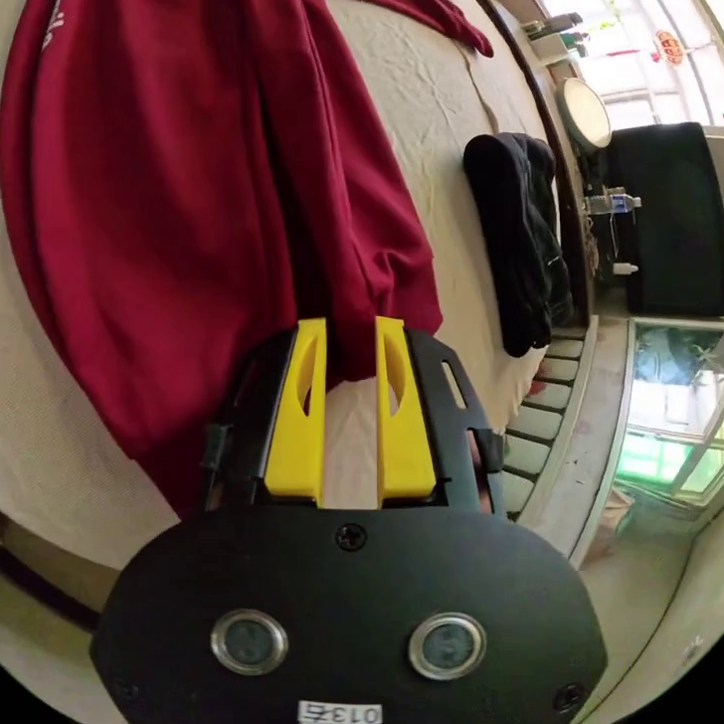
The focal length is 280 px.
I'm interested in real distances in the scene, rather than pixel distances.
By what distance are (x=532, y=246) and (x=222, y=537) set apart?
40.1 centimetres

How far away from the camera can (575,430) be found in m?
0.701

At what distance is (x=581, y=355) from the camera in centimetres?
84.0

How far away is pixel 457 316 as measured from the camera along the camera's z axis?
0.302 meters

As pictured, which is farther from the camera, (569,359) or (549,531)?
(569,359)

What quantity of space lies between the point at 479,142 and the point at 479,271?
0.158m

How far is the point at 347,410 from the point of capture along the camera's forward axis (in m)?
0.225

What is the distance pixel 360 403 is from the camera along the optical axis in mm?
232

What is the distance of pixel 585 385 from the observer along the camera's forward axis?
75.6 centimetres

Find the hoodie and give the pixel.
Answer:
[166,137]

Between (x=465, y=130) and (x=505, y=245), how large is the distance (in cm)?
16.6

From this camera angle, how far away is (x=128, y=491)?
0.129 metres

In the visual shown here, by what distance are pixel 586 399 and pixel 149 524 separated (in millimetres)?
1064

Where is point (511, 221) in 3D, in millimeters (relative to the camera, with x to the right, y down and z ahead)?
(187, -165, 284)

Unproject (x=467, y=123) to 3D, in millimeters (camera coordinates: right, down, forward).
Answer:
(153, -318, 275)

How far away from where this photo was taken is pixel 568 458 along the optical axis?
65.8cm

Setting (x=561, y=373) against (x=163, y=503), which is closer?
(x=163, y=503)

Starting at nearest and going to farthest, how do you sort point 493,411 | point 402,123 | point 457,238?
1. point 402,123
2. point 457,238
3. point 493,411
